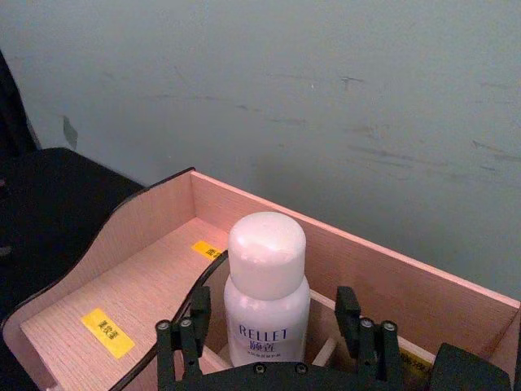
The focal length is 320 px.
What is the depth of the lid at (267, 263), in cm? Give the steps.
Physical span ≈ 4.0 cm
Endpoints: (267, 212), (267, 299)
Span in the image = 299 − 212 = 87 px
Distance from the camera = focal length × physical span ÷ span in the image = 320 × 4.0 ÷ 87 = 14.7 cm
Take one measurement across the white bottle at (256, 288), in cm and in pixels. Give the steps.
Physical span ≈ 4.1 cm
Endpoints: (225, 291), (308, 284)
Span in the image = √((308 − 225)² + (291 − 284)²) = 83 px
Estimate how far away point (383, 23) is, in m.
0.240
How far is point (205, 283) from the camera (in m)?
0.210
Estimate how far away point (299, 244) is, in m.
0.141
